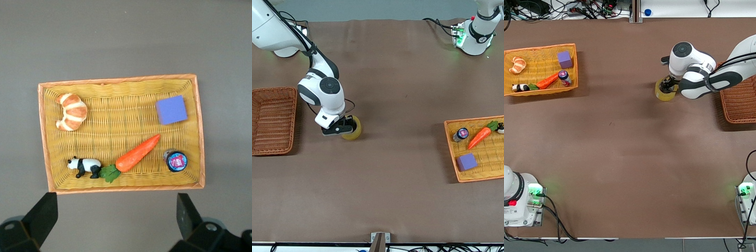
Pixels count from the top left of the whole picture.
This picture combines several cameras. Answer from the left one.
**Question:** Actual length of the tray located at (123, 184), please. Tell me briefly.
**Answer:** Estimated 39.9 cm.

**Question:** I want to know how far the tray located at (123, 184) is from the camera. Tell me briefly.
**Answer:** It's 52.0 cm away.

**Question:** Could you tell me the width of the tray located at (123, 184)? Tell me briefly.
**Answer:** Best guess: 27.7 cm.

